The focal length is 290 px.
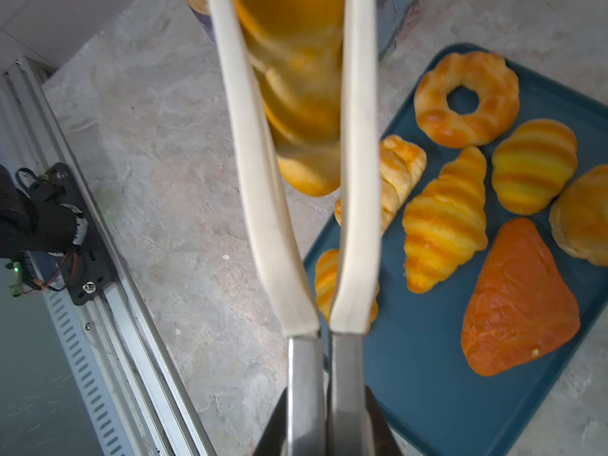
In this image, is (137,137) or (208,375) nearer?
(208,375)

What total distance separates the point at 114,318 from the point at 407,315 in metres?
0.387

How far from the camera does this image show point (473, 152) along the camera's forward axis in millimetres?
292

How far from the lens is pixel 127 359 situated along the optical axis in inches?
15.26

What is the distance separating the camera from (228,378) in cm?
35.1

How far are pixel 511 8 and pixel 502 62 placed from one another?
0.089 metres

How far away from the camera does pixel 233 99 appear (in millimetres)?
67

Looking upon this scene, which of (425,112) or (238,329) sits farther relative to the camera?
(238,329)

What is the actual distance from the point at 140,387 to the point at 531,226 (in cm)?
48.9

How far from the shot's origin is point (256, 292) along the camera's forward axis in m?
0.359

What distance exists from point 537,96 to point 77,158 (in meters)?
0.624

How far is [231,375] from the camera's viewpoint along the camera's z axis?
351 mm

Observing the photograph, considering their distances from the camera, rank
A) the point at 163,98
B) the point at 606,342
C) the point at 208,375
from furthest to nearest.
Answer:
the point at 163,98 > the point at 208,375 > the point at 606,342

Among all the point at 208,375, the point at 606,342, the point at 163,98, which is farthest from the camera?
the point at 163,98

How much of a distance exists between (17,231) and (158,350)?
205 millimetres

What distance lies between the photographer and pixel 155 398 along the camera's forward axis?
0.369 metres

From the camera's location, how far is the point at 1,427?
1.371 ft

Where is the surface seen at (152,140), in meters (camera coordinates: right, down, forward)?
(-0.218, -0.117, 0.434)

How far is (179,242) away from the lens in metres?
0.398

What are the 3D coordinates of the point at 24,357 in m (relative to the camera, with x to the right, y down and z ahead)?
(-0.400, 0.175, 0.426)

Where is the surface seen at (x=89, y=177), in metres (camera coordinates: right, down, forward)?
(-0.321, -0.069, 0.453)

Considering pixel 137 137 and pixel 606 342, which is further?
pixel 137 137

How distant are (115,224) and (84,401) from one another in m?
0.226
